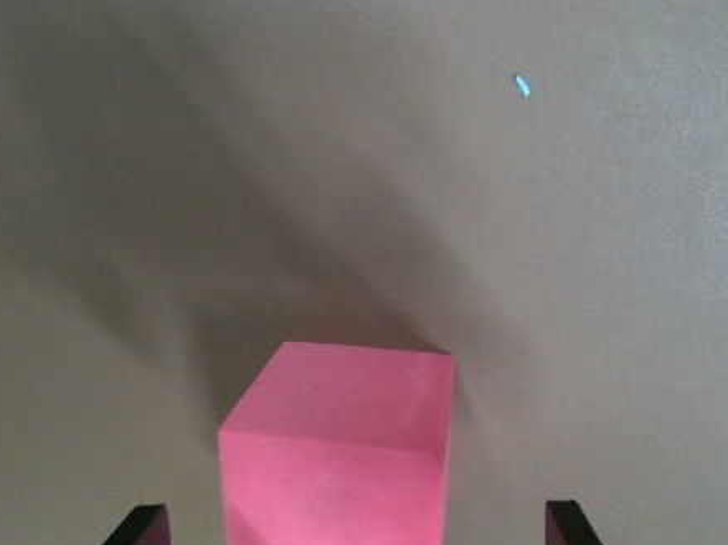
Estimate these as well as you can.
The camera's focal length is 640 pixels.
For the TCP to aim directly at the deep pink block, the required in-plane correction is 0.2 inches to the left and 0.8 inches up.
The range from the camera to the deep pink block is 6.0 inches.
